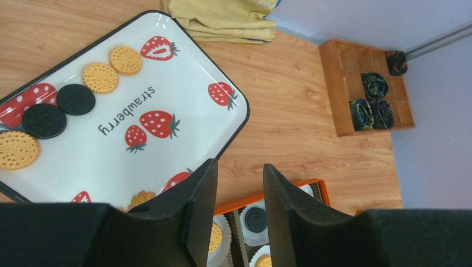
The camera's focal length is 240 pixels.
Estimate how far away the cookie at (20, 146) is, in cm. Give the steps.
True span: about 4.6 cm
Edge pixels: (20, 132), (20, 168)
Span in pixels = 168 - 132 = 36 px
Distance = focal length * true span / span in pixels = 240 * 4.6 / 36 = 30.7 cm
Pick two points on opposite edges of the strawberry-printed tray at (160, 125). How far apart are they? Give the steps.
True span: about 35.7 cm
Edge pixels: (5, 193), (214, 64)
Span in pixels = sqrt((214 - 5)^2 + (193 - 64)^2) = 246 px
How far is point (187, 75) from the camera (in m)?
0.44
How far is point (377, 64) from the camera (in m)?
0.73
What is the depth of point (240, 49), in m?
0.52
